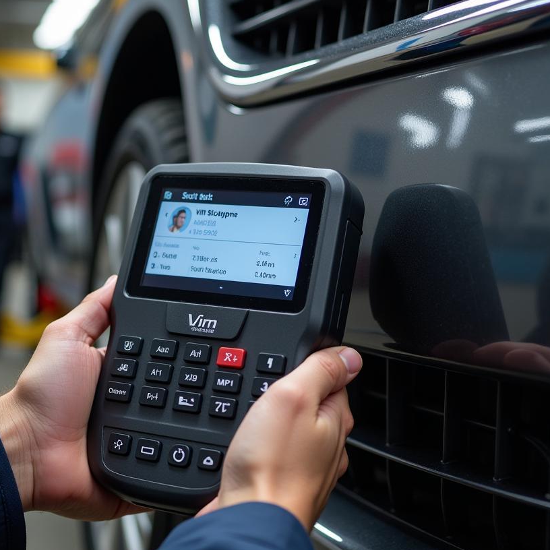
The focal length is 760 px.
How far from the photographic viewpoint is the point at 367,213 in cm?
74

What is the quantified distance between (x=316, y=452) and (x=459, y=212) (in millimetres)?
235

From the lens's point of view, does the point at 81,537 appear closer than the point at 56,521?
Yes

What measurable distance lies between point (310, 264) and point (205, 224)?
146 mm

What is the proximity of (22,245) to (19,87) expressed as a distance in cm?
837

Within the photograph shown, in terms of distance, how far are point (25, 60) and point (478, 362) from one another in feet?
53.0

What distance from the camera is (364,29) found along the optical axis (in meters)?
0.80

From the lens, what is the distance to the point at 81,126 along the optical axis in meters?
1.86

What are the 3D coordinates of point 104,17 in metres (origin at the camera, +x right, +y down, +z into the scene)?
(-0.39, -0.59, 1.76)

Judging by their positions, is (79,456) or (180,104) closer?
(79,456)

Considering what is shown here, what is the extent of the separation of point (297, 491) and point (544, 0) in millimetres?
402

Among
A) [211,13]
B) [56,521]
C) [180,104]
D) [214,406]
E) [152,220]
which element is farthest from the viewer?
[56,521]

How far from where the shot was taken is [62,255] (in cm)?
243

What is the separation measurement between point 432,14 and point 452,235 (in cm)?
20

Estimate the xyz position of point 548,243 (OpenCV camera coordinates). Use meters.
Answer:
(0.21, -0.02, 0.57)

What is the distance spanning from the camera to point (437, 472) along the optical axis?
68 cm

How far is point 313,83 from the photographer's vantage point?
81 centimetres

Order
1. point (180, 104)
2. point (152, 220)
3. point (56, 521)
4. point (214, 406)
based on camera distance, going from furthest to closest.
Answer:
1. point (56, 521)
2. point (180, 104)
3. point (152, 220)
4. point (214, 406)

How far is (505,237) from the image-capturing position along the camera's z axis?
23.7 inches

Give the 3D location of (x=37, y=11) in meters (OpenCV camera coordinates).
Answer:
(-3.81, -4.22, 12.31)

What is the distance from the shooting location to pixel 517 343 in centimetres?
59

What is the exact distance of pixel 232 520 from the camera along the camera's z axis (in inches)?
19.6

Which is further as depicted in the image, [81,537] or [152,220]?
[81,537]
